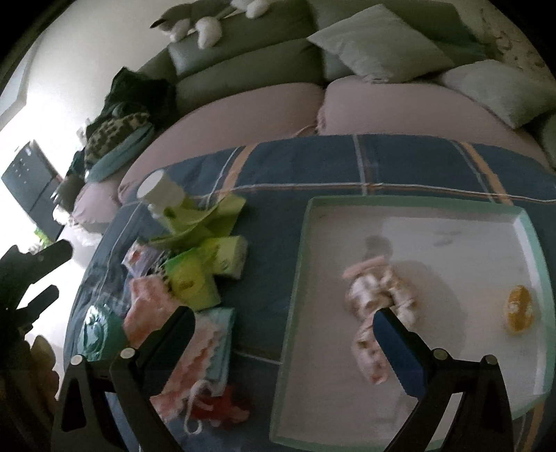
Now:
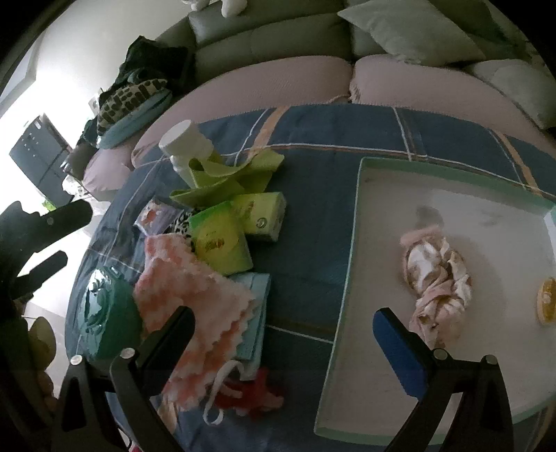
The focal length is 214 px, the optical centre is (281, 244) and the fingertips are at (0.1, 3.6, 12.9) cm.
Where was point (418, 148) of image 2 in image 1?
[373, 177]
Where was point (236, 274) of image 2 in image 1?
[205, 309]
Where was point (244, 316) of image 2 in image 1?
[211, 344]
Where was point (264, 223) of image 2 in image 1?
[227, 264]
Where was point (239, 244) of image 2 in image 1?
[206, 284]
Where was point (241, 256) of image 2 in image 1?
[208, 294]
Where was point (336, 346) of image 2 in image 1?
[287, 368]
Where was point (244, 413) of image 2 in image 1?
[217, 424]
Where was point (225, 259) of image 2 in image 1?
[195, 297]
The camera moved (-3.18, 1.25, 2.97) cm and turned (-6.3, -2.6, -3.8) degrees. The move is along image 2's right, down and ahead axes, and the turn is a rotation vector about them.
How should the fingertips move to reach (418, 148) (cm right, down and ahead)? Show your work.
In image 1: (373, 177)
Lens distortion: too large to triangulate
Depth by eye ≈ 20.8 cm
Right of the camera ≈ 17.1 cm
Down from the camera ≈ -12.0 cm
From the fingertips = (right, down, depth) − fingertips = (17.1, -12.0, 20.8) − (0.1, 3.6, 12.9) = (17.0, -15.6, 7.9) cm
Between the fingers? no
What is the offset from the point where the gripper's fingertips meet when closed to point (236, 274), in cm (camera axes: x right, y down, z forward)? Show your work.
In image 1: (205, 309)
Lens distortion: too large to triangulate
Depth by eye ≈ 18.0 cm
Right of the camera = (x − centre x) × depth ÷ focal length = (236 − 281) × 18.0 ÷ 214 = -3.8 cm
Down from the camera = (y − centre y) × depth ÷ focal length = (274 − 244) × 18.0 ÷ 214 = 2.5 cm
From the fingertips = (right, down, depth) − fingertips = (-3.8, 2.5, 18.0) − (0.1, 3.6, 12.9) = (-3.9, -1.1, 5.1) cm
Between the fingers? no
